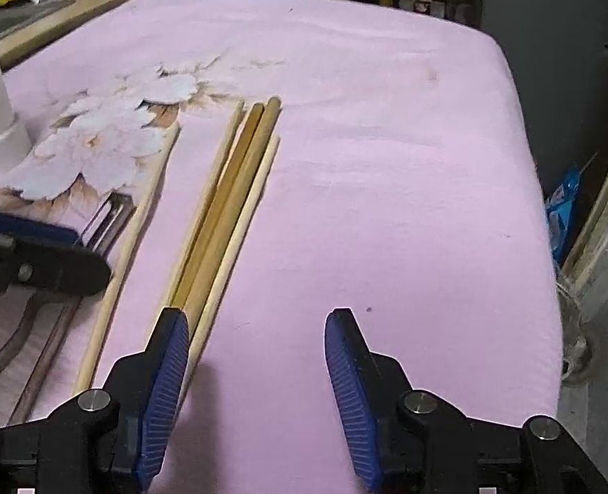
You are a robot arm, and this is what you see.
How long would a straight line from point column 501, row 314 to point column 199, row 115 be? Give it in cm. They're about 21.2 centimeters apart.
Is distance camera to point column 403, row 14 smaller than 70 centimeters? yep
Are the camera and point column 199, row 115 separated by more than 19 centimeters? yep
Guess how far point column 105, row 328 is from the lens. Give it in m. That's 0.149 meters.
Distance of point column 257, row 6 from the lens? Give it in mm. That's 415 millimeters.
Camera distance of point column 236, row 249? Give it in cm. 17.7 centimeters or so.
